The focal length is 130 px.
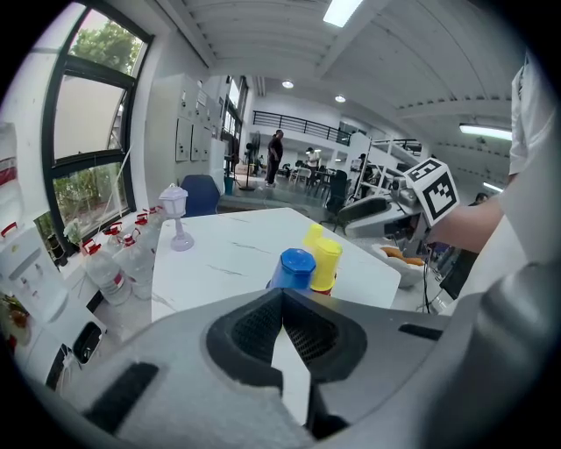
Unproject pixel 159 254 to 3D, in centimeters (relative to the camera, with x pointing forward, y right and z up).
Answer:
(30.2, -35.5, -9.1)

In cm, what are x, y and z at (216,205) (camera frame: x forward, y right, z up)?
(137.1, -70.1, 20.0)

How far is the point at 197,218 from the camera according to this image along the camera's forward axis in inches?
20.89

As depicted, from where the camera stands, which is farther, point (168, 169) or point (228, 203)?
point (228, 203)

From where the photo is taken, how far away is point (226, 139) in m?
3.016

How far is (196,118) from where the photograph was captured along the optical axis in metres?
1.142

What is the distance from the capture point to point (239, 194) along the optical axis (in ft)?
9.315

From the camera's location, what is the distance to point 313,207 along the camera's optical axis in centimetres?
299.5

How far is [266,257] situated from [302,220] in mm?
373

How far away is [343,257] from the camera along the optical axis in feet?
1.494

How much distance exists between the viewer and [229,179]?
9.187 feet

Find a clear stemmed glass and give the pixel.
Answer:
[178, 216]

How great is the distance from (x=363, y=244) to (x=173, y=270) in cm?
260.4

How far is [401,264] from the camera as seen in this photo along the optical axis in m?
1.173

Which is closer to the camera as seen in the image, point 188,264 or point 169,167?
point 188,264

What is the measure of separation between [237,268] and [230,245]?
11.0 centimetres

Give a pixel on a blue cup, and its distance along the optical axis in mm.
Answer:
(294, 268), 155 mm

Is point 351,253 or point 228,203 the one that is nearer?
point 351,253

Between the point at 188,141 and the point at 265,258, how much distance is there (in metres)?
1.569
